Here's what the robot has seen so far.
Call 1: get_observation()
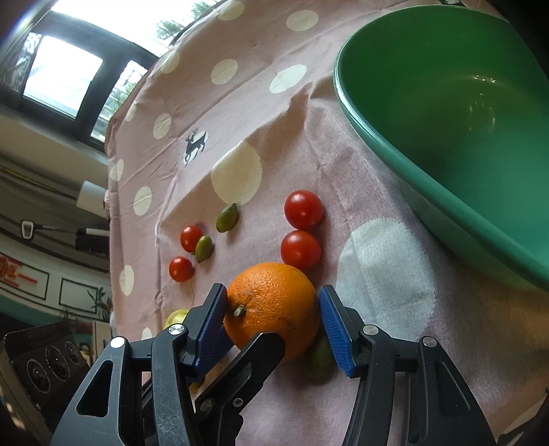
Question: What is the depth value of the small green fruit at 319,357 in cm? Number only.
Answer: 11.1

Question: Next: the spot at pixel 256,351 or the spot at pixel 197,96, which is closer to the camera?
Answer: spot at pixel 256,351

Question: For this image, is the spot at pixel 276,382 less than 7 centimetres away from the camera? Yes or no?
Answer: No.

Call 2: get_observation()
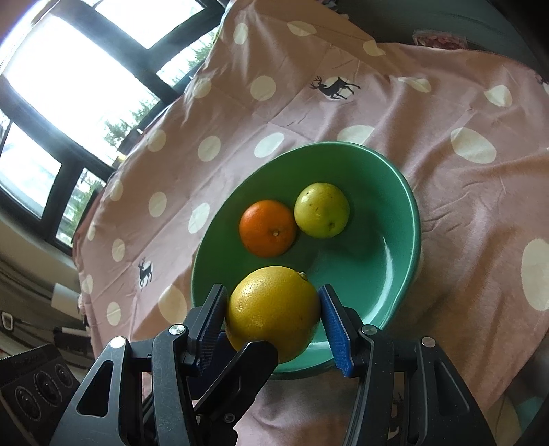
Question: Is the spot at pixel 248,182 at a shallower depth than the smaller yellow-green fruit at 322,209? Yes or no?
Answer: No.

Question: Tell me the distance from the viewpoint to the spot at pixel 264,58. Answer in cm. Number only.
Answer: 37.7

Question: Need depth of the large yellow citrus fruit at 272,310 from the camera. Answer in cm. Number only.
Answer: 9.4

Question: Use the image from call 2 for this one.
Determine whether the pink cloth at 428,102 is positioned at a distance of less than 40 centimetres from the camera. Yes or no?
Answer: Yes.

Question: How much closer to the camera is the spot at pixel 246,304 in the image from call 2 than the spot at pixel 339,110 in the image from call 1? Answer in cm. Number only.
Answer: 3.9

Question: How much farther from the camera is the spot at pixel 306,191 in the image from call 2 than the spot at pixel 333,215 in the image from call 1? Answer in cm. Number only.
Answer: 5.7

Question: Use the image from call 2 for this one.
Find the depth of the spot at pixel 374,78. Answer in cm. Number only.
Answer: 30.1

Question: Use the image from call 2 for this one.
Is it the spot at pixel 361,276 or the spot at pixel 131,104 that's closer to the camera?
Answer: spot at pixel 361,276

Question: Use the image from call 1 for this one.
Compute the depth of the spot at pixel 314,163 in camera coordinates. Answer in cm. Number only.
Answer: 15.6

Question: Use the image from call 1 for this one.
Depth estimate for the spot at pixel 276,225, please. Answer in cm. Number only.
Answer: 18.2

